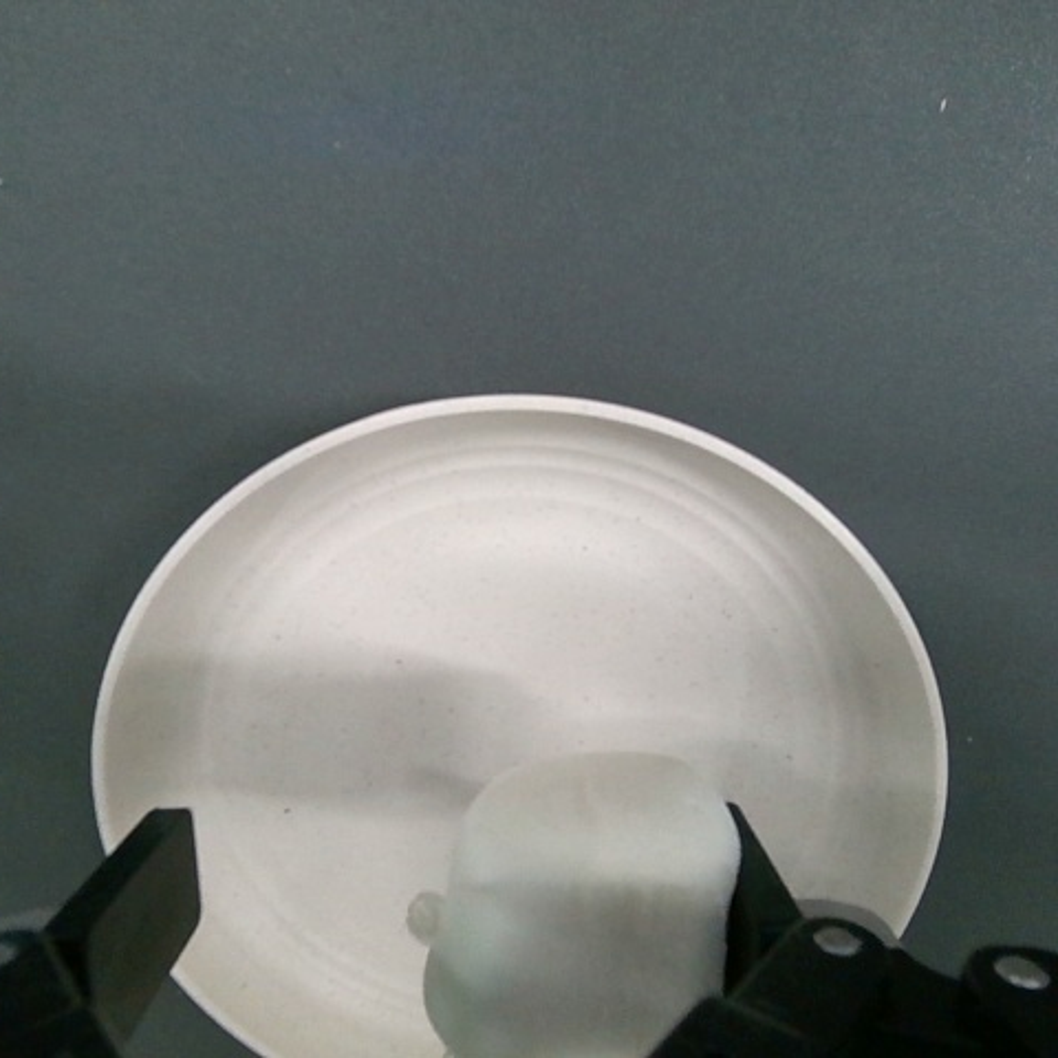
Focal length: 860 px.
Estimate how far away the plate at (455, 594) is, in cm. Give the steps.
True size ≈ 19.1 cm
Edges: (100, 819), (899, 601)
Apparent size = sqrt((899 - 100)^2 + (819 - 601)^2) = 828 px
Depth = focal length * true size / apparent size = 860 * 19.1 / 828 = 19.8 cm
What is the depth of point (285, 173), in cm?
18.7
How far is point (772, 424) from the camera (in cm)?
20.1
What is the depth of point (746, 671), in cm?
21.5
